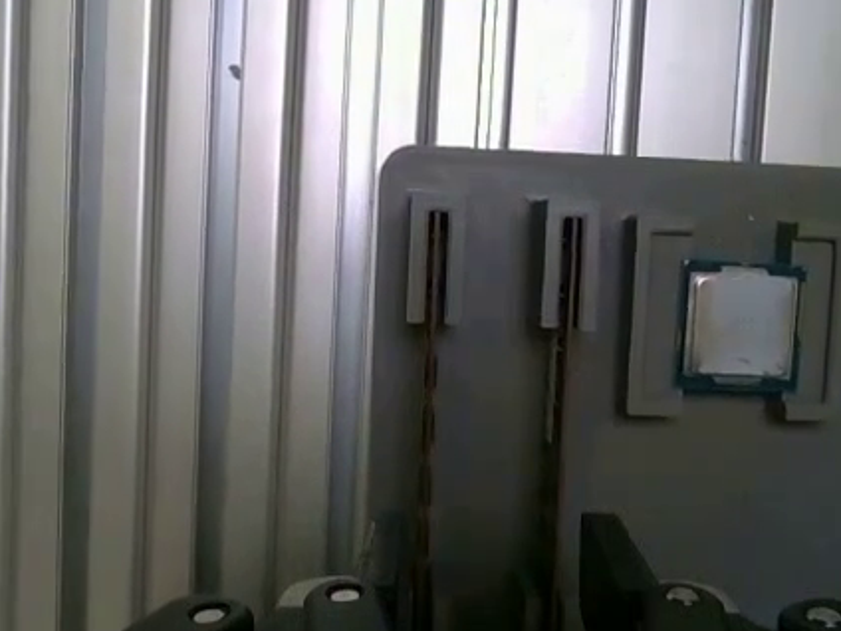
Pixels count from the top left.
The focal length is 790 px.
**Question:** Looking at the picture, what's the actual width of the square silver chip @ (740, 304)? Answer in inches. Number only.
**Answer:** 1.3

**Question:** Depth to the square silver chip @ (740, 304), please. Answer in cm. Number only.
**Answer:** 22.1

